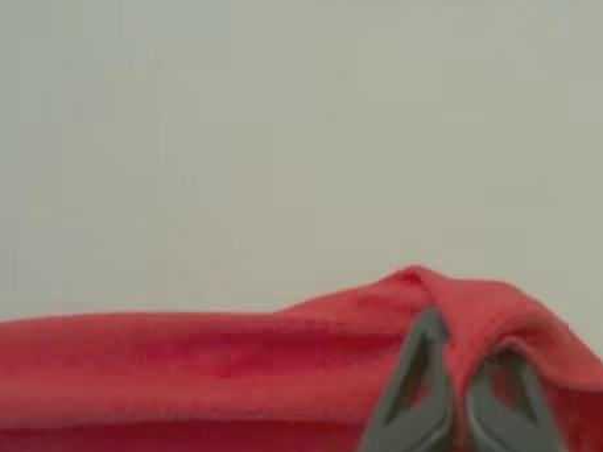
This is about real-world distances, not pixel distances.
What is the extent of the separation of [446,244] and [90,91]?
250 millimetres

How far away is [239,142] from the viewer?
0.428 meters

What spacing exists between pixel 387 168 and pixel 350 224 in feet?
0.134

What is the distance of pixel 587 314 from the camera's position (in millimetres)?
323

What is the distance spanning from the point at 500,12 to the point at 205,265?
232 mm

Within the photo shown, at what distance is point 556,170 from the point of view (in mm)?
344

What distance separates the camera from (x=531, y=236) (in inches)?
13.24

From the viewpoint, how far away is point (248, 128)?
427mm

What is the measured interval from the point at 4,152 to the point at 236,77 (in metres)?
0.158

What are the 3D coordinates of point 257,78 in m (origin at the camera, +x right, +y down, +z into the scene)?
(-0.023, -0.089, 0.430)

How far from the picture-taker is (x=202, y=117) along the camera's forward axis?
43.8 centimetres

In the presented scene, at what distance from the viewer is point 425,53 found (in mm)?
395

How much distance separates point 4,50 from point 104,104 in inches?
3.04

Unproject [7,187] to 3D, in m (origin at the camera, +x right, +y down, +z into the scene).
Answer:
(-0.179, -0.021, 0.474)

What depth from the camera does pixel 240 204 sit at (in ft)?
1.379

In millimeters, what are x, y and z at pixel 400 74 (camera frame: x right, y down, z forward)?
(60, -91, 399)

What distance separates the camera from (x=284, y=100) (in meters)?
0.422
